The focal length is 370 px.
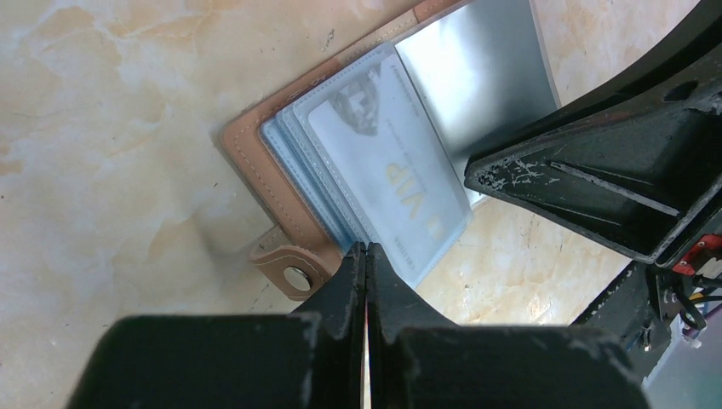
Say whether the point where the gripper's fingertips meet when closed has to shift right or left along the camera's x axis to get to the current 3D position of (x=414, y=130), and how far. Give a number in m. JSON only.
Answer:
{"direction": "right", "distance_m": 0.020}

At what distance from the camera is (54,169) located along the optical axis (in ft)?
0.35

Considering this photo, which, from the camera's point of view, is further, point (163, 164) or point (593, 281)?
point (593, 281)

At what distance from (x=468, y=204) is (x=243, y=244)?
10.9 centimetres

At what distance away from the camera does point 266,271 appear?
136 millimetres

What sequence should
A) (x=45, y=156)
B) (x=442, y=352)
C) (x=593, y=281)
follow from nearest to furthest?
(x=442, y=352)
(x=45, y=156)
(x=593, y=281)

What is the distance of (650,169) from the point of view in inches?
5.39

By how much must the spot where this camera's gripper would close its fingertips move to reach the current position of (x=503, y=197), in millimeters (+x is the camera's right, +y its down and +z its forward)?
(61, -23, 16)

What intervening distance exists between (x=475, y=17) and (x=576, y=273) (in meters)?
0.20

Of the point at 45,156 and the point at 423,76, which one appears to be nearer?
the point at 45,156

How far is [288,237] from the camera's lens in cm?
14.6

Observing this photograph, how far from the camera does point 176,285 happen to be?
0.13 m

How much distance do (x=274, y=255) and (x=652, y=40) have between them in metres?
0.37

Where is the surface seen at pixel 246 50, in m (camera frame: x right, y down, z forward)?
(-0.044, -0.057, 0.135)

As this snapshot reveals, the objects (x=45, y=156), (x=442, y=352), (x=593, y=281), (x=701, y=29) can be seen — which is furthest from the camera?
(x=593, y=281)

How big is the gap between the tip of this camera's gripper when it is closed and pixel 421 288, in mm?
55

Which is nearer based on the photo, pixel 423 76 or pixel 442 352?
pixel 442 352

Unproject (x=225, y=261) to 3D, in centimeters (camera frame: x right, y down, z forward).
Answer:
(-5.3, 2.1, 13.6)

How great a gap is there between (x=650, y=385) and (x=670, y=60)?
0.36 meters

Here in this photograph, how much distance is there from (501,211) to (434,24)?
0.375 ft

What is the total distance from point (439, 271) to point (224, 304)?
0.361ft

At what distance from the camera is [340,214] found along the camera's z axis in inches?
5.69

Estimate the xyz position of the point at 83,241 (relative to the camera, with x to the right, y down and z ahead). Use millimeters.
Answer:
(-88, 11, 112)

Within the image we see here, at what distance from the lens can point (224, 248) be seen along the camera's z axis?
135 millimetres

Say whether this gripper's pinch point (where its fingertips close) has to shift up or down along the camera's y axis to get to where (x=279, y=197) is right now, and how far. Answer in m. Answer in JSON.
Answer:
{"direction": "up", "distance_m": 0.022}

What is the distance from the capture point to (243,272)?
0.459 ft

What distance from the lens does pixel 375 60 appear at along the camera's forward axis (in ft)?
0.49
